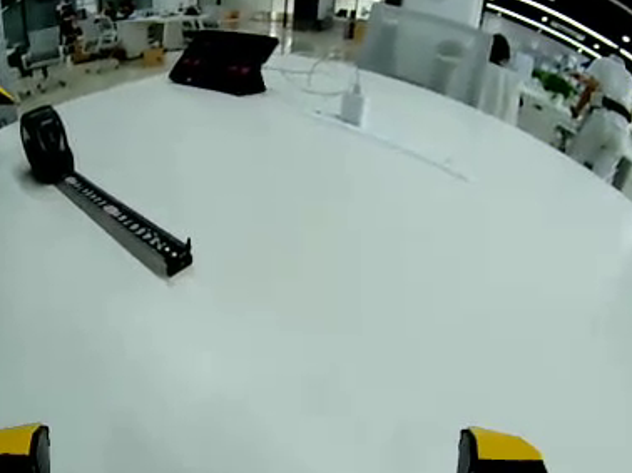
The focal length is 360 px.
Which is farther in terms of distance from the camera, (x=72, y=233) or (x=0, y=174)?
(x=0, y=174)

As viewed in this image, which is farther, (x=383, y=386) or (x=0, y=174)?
(x=0, y=174)

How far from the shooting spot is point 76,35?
3.35 meters

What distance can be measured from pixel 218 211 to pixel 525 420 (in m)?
0.32

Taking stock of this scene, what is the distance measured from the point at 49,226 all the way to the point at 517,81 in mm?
2457

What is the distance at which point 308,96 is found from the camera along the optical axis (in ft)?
2.22

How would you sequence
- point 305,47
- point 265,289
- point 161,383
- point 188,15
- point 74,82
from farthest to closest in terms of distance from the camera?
point 305,47, point 188,15, point 74,82, point 265,289, point 161,383

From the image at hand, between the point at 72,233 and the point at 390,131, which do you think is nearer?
the point at 72,233

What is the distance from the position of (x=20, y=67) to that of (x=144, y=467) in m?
4.52

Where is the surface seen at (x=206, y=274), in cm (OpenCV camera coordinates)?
(-8.1, 2.9, 25.5)

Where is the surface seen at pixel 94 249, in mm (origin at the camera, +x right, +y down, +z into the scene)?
(-183, 9, 254)

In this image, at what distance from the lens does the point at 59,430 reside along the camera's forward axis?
0.14m

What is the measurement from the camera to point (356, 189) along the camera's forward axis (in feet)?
1.29

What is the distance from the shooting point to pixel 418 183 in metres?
0.44

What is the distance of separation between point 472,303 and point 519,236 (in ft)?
0.56

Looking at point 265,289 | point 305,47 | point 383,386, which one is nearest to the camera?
point 383,386

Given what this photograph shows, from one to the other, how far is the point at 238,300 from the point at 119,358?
0.09 m

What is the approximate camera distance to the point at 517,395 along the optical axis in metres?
0.21

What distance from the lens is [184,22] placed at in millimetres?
3891

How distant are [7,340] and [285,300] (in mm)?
207

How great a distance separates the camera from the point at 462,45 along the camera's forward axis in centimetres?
101.1

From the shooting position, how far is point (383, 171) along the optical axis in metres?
0.45

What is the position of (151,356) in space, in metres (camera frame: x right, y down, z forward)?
(-0.099, 0.074, 0.191)
